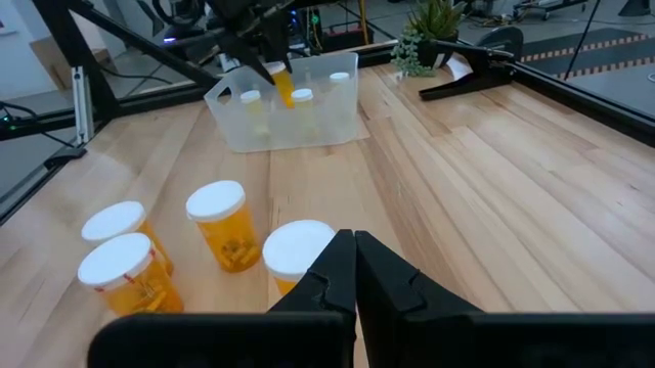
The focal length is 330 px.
left-right and up-down from the gripper's centerline to the white cap at pixel column 294, row 245 ... Left by 29 mm, down by 48 mm.
the white cap at pixel column 294, row 245 depth along approach from the gripper tips ... 77 mm.
